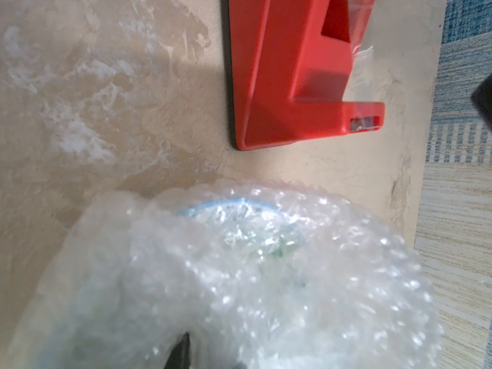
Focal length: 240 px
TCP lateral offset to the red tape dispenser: Right 3.8 cm.
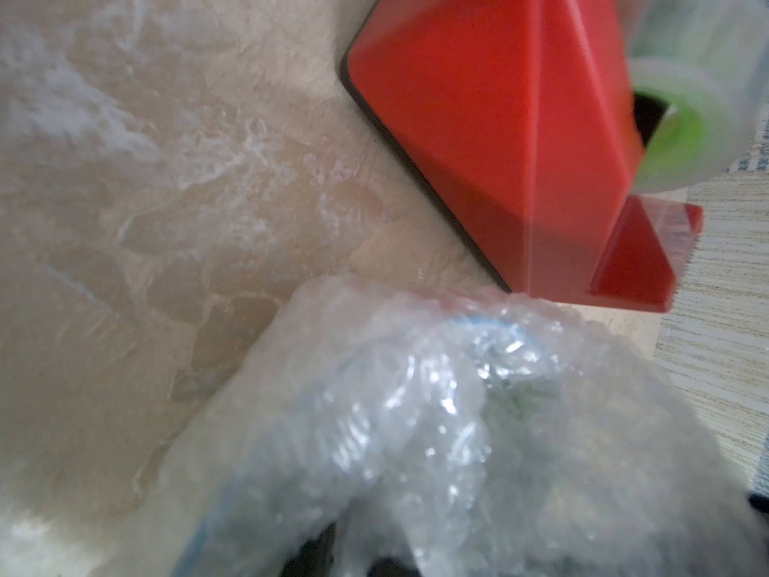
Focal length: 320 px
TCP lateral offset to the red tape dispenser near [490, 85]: Right 3.4 cm.
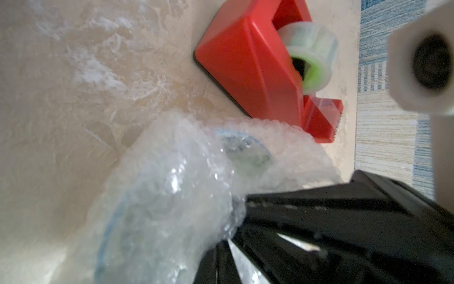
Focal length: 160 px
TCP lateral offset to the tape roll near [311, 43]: Right 5.9 cm.
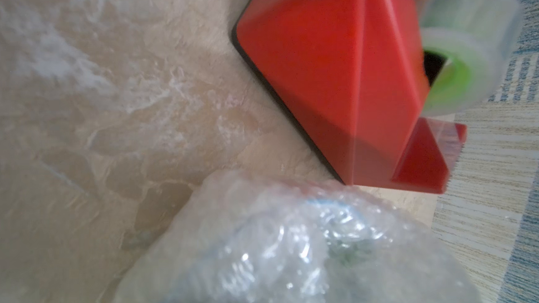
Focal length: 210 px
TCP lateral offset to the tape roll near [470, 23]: Right 7.8 cm.
